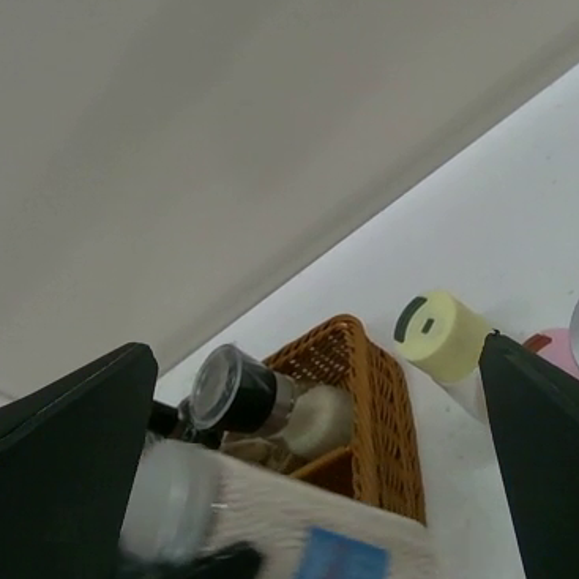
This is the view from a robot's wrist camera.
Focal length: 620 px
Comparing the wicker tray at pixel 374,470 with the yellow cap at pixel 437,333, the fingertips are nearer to the yellow cap.
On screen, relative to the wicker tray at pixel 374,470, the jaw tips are higher.
